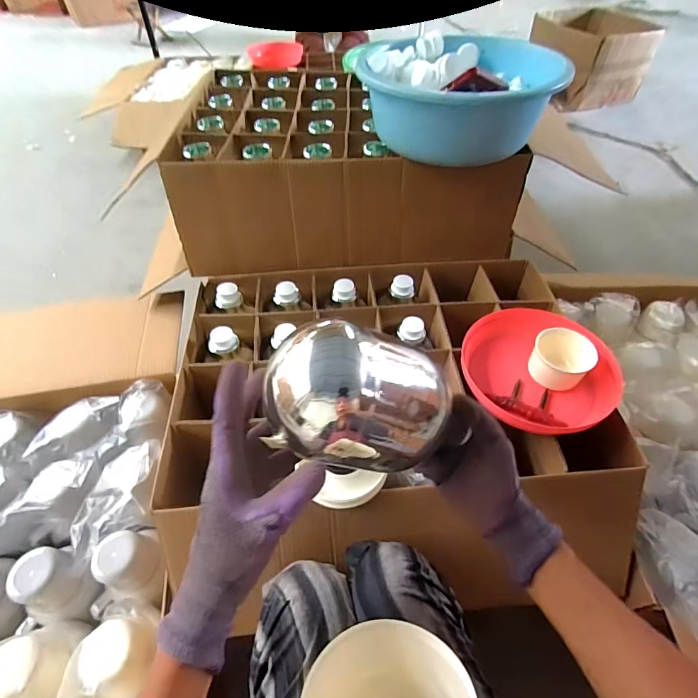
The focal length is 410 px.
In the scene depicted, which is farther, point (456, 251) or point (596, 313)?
point (596, 313)

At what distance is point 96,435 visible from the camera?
0.810 m

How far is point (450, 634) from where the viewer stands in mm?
409

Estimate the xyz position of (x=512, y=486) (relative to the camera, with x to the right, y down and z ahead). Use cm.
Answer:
(13.7, 11.5, 34.2)

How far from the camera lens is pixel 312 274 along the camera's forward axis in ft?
2.733

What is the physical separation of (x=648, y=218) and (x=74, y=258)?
2241 mm

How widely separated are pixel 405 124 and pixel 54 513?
952 mm

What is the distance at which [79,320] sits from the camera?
1017 mm

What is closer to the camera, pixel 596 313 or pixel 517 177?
pixel 517 177

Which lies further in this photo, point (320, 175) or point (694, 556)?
point (320, 175)

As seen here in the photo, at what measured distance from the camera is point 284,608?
0.414 m

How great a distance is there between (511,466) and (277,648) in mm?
294

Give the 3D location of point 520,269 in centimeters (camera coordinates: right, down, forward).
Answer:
(37.3, -17.2, 88.7)

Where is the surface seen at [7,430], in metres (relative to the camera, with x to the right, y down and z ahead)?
(-0.673, 0.161, 0.802)

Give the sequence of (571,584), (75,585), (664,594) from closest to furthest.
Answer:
(571,584) < (664,594) < (75,585)

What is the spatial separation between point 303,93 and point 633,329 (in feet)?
3.219

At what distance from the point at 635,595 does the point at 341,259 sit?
0.753 m

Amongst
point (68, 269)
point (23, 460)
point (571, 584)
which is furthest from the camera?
point (68, 269)

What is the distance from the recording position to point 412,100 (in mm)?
663

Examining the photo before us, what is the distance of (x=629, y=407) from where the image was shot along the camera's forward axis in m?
0.830

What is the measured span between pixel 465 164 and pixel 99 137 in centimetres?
219.1

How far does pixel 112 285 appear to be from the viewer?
1568 mm

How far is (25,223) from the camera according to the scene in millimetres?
1633
